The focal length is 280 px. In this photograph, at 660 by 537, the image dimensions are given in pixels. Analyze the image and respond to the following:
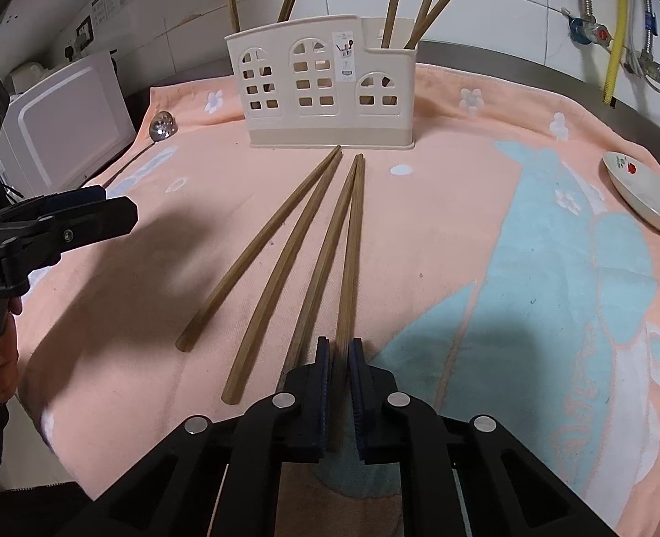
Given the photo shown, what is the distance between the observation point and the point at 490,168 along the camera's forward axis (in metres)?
0.236

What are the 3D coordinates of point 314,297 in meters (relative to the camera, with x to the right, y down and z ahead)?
(-0.008, 0.015, 0.149)

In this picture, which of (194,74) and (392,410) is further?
(194,74)

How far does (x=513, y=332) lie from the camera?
12.2 centimetres

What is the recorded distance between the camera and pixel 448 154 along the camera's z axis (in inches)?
10.14

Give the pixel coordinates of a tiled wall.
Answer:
(519, 9)

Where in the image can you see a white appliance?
(62,119)

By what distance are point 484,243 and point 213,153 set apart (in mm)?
319

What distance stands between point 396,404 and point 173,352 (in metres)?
0.123

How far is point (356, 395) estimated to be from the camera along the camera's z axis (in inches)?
3.31

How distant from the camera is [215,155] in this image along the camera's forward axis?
311mm

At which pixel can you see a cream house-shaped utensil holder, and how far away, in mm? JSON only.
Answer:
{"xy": [322, 86], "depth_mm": 234}

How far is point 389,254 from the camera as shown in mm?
168

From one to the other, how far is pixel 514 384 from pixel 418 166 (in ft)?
0.667

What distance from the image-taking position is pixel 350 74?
21.8 cm

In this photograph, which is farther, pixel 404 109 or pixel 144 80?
pixel 144 80

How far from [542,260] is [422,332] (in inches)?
4.23

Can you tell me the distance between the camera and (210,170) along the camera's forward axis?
282mm

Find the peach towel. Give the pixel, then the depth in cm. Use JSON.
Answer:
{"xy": [428, 238], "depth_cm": 17.5}

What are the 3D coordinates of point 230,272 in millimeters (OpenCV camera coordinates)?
(-61, 2, 167)

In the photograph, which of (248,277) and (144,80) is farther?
(144,80)
